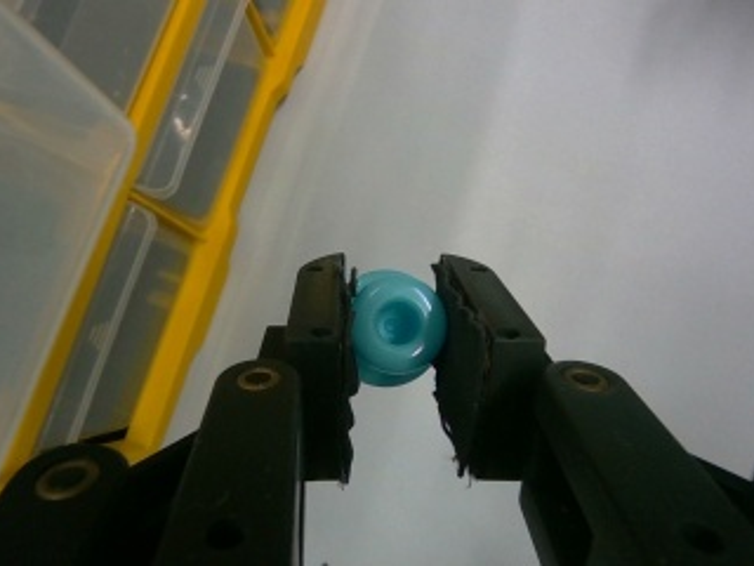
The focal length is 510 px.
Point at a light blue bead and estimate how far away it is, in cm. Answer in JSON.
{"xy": [401, 324], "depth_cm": 9.7}
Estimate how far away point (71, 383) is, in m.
0.21
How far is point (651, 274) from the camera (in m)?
0.28
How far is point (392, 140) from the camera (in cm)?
31.9
